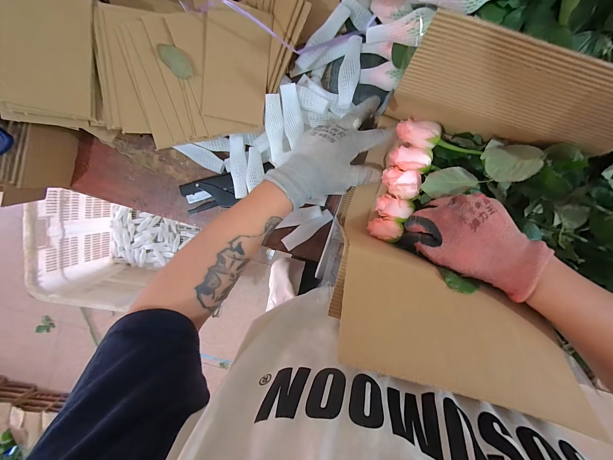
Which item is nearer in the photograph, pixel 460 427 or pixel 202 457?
pixel 202 457

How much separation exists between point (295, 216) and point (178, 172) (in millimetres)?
210

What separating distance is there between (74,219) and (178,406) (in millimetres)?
1291

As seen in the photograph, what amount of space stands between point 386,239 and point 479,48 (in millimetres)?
196

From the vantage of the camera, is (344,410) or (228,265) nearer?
(344,410)

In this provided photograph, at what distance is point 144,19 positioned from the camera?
31.1 cm

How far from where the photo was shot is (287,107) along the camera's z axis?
1.210 ft

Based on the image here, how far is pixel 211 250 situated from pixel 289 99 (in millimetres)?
232

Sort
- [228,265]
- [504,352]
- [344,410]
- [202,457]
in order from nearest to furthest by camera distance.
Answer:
[202,457] < [344,410] < [504,352] < [228,265]

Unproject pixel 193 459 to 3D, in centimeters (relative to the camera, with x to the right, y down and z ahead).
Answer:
(-6.1, 12.3, 14.1)

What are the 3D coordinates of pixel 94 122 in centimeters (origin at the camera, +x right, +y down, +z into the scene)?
(-27.5, -14.0, 34.2)

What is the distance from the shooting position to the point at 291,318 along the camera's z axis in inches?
11.33

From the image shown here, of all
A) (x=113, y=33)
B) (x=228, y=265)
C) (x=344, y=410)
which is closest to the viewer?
(x=344, y=410)

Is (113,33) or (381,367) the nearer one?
(381,367)

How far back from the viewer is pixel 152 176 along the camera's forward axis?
44.5 centimetres

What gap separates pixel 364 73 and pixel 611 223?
0.333m

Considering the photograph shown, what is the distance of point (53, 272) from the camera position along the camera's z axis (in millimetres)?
1066

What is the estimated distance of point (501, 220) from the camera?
0.259 m

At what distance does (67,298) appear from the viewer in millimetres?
971

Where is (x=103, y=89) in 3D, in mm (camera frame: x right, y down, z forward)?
(-252, -174, 328)

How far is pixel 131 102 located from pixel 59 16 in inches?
5.85

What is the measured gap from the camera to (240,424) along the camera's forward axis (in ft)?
0.533

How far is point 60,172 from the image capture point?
1.430 ft
